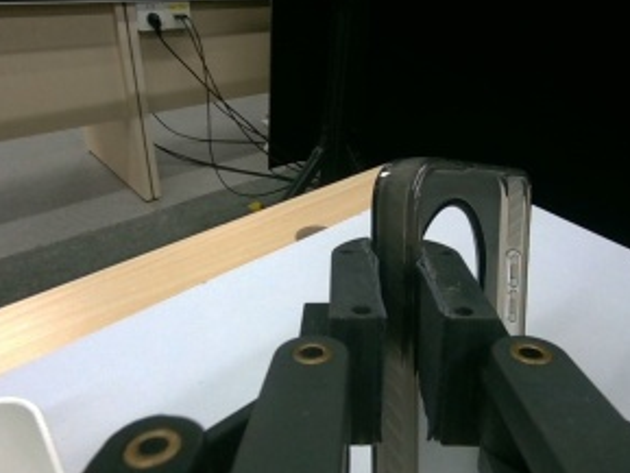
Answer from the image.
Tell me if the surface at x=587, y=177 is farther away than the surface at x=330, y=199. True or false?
true

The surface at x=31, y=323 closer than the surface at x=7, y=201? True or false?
true

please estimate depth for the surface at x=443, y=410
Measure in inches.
I'd estimate 3.1 inches.

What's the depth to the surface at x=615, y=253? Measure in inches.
Somewhere near 19.5 inches.

